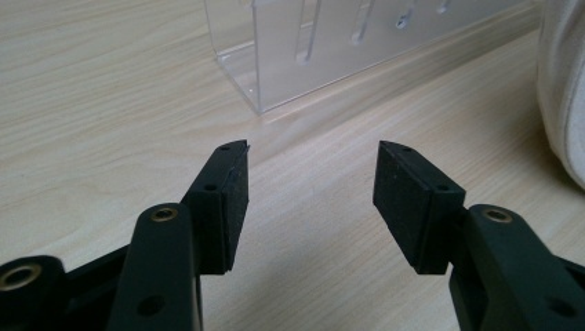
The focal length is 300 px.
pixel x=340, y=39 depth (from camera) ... 17.2 centimeters.
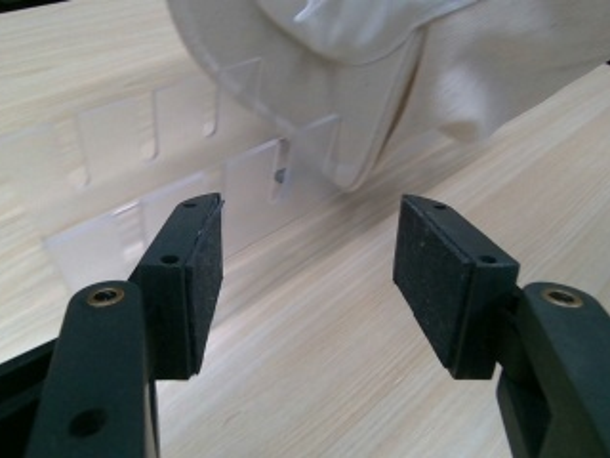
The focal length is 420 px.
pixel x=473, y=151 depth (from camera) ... 31.3 centimeters.
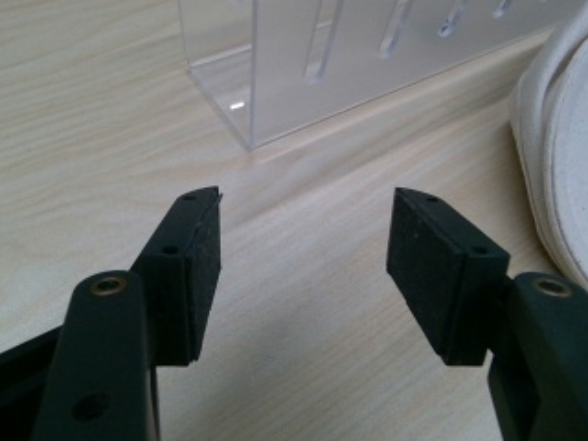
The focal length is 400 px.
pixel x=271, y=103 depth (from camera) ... 15.9 centimeters.
